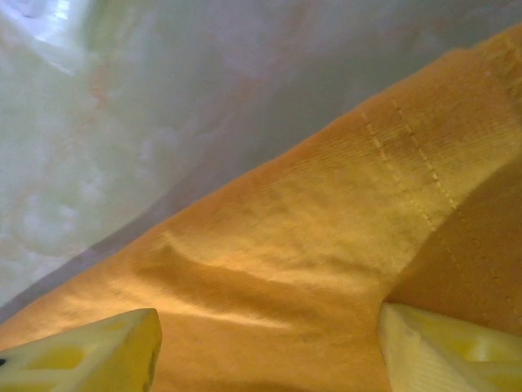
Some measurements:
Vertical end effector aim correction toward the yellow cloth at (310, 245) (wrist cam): Up
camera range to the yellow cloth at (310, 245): 3.4 inches
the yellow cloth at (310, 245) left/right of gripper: Right
